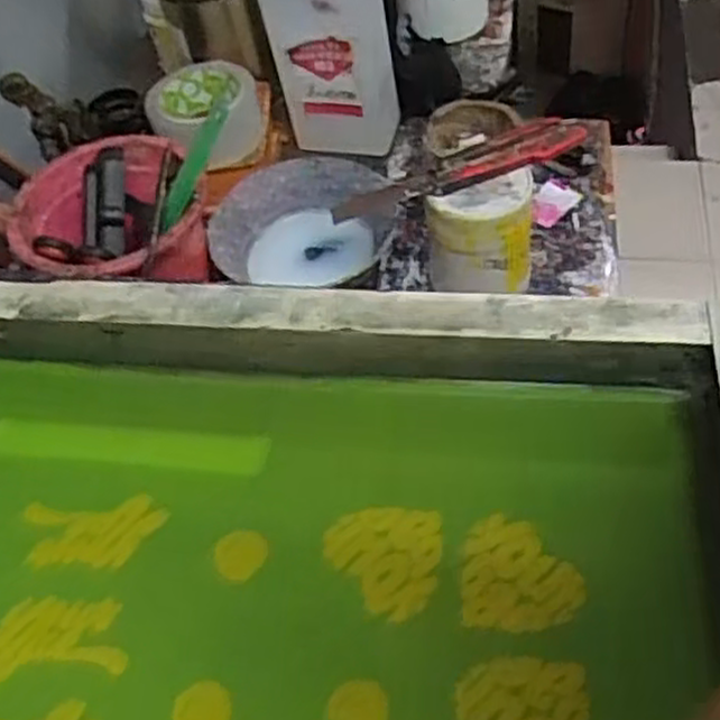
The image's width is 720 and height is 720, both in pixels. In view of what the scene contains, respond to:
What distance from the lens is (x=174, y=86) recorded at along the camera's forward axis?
0.824 m

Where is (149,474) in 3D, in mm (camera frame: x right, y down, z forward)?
(-115, 62, 486)

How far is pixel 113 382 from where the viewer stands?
52.6 cm

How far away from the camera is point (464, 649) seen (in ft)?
1.358

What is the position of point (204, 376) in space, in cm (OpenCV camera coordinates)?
(-9.1, 0.9, 52.1)

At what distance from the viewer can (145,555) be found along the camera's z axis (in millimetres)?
460

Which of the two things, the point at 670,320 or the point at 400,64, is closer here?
the point at 670,320

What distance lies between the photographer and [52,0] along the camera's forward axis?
1002 mm

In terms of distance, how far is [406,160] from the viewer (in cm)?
86.3

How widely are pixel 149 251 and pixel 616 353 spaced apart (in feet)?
1.113

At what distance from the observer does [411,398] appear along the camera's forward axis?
19.59 inches

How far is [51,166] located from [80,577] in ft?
1.299

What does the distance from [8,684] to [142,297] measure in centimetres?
21.1

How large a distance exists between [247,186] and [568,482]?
17.06 inches

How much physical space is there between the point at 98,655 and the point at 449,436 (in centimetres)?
20.6

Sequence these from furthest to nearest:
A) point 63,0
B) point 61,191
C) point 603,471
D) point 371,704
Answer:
point 63,0, point 61,191, point 603,471, point 371,704

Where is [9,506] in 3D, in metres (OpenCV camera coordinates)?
(-0.188, 0.078, 0.482)

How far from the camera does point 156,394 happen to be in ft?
1.694

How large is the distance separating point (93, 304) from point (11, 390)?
2.81 inches

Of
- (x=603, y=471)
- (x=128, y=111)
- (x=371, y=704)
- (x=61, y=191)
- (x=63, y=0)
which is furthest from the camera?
(x=63, y=0)

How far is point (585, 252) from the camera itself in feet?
2.461

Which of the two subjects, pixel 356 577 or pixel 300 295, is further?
pixel 300 295
